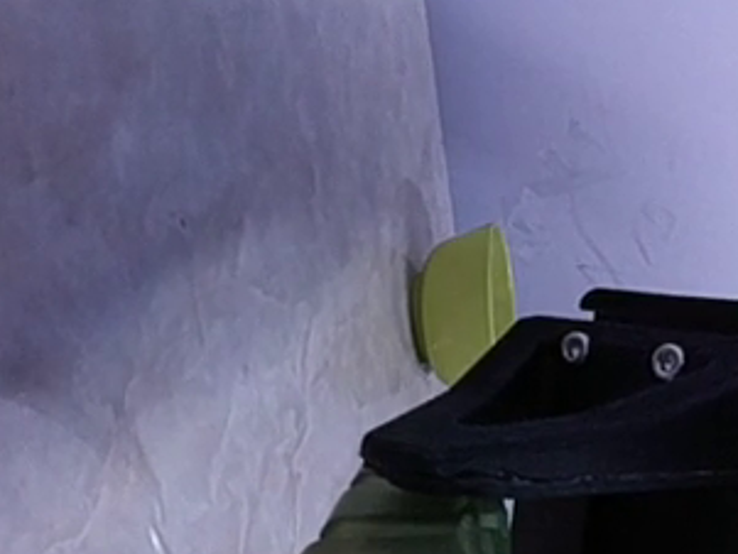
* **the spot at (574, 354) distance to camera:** 16.4 cm.
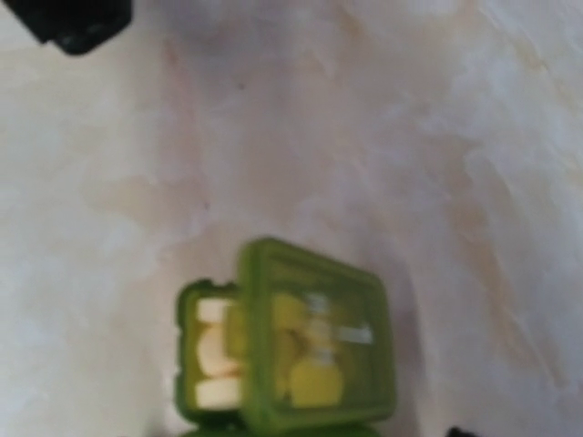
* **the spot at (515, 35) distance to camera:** 16.7 cm.
